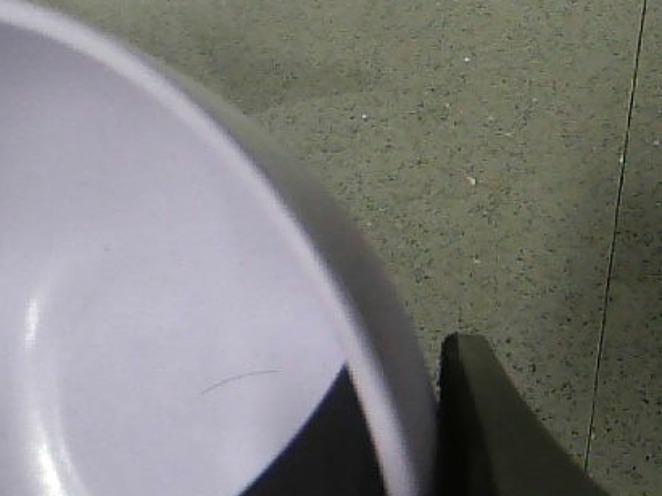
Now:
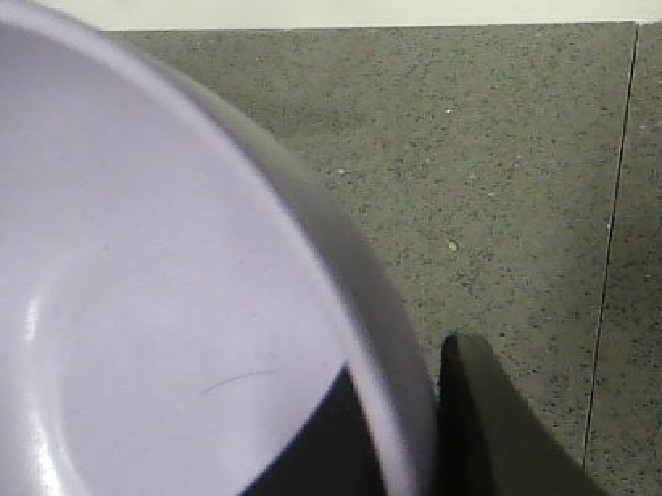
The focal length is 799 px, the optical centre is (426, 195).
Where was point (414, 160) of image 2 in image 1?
[434, 104]
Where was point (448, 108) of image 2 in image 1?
[466, 57]
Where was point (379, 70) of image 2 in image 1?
[399, 23]
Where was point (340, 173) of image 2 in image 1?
[363, 117]
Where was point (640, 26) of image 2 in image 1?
out of view
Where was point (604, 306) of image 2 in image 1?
[617, 231]
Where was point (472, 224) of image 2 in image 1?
[491, 161]
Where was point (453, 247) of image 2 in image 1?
[472, 182]
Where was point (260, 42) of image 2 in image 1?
[283, 0]
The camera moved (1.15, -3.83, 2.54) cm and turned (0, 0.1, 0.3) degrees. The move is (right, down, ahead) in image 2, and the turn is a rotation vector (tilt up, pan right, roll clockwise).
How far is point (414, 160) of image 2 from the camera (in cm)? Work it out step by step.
In image 1: (434, 104)
Lens distortion: small
Without the rotation = (434, 104) rotated by (0, -0.1, -0.3) degrees = (432, 104)
Disparity in y = 104 - 160 = -56 px
Pixels from centre = 104 - 195 = -91 px
Depth = (focal length * move down - pixels from centre * move ahead) / disparity = (799 * (-3.83) - (-91) * 2.54) / (-56) = (-3060.17 - (-231.14)) / (-56) = -2829.03 / (-56) = 50.5 cm
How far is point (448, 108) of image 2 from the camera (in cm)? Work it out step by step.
In image 1: (466, 57)
Lens distortion: small
Without the rotation = (466, 57) rotated by (0, -0.1, -0.3) degrees = (464, 57)
Disparity in y = 57 - 108 = -51 px
Pixels from centre = 57 - 195 = -138 px
Depth = (focal length * move down - pixels from centre * move ahead) / disparity = (799 * (-3.83) - (-138) * 2.54) / (-51) = (-3060.17 - (-350.52)) / (-51) = -2709.65 / (-51) = 53.1 cm
